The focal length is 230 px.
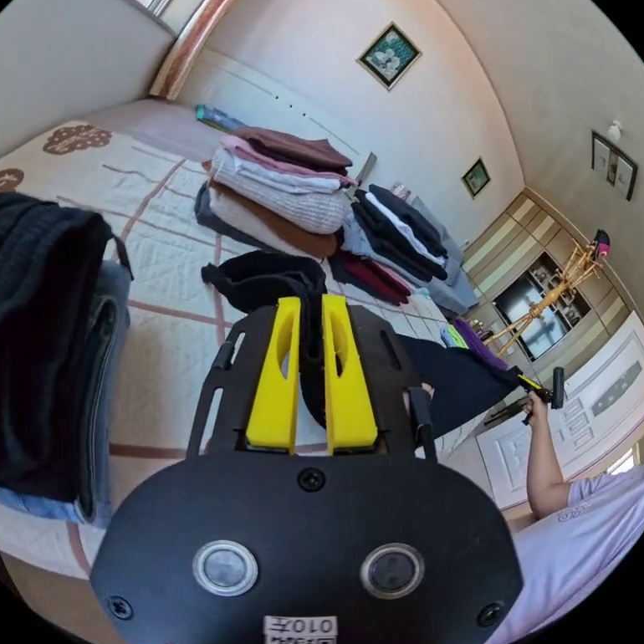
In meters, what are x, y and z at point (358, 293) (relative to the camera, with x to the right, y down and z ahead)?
(0.142, -0.108, 0.905)

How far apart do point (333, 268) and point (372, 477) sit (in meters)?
0.860

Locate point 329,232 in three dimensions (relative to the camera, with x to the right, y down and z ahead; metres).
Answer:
(0.024, -0.266, 0.665)

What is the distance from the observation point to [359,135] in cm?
217.5

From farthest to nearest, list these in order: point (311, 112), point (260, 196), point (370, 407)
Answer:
point (311, 112) > point (260, 196) > point (370, 407)

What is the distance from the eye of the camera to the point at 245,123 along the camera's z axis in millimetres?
1695

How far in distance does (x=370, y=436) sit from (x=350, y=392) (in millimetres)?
16

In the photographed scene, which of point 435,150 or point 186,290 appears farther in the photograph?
point 435,150

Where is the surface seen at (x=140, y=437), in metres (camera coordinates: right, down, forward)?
(-0.219, 0.150, 0.218)

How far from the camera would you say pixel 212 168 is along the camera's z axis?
0.421 metres

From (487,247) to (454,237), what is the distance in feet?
3.255

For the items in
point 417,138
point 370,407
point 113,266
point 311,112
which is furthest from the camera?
point 417,138

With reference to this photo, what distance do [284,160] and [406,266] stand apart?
1.880 feet

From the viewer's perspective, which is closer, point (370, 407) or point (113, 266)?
point (370, 407)

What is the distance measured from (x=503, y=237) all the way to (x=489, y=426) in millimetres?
3716

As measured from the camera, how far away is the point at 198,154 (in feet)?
2.717

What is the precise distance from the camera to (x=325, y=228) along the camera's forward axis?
0.648 metres

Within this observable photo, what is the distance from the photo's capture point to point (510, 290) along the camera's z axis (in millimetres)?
3884

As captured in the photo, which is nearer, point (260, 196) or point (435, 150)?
point (260, 196)

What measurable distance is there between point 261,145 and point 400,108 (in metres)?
2.810

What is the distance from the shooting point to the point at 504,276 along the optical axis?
3.963 meters

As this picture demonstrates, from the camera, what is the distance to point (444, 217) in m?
3.594

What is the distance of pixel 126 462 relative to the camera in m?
0.187
